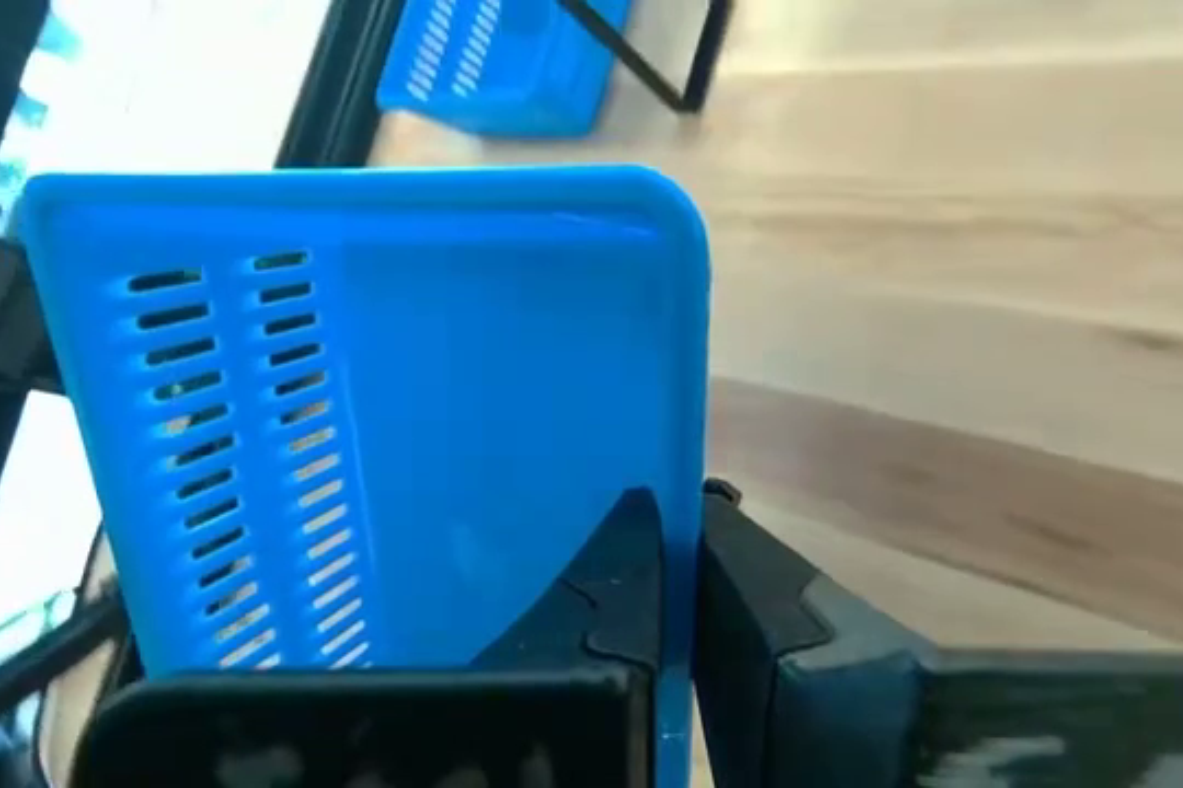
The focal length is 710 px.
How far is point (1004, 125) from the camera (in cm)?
25.6
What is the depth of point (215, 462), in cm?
15.0
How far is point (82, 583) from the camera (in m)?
0.564
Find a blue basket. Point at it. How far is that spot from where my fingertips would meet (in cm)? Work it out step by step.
Where the fingertips would meet: pixel (668, 516), depth: about 10.9 cm
Blue basket: pixel (496, 68), depth: about 41.2 cm
Forward = object depth - fingertip depth = 41.2 - 10.9 = 30.3 cm
Right of the fingertips: about -7.1 cm
Down from the fingertips: about -20.9 cm
Straight-line distance = sqrt(forward^2 + right^2 + down^2) = sqrt(30.3^2 + (-7.1)^2 + (-20.9)^2) = 37.5 cm
